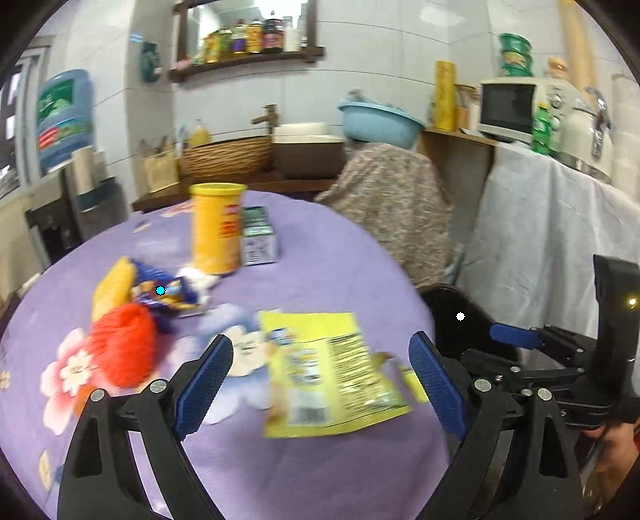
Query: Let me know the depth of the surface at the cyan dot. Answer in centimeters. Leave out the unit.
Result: 22.8
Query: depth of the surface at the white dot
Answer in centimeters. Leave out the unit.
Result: 52.4
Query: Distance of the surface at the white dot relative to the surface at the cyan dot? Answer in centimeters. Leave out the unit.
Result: 60.3
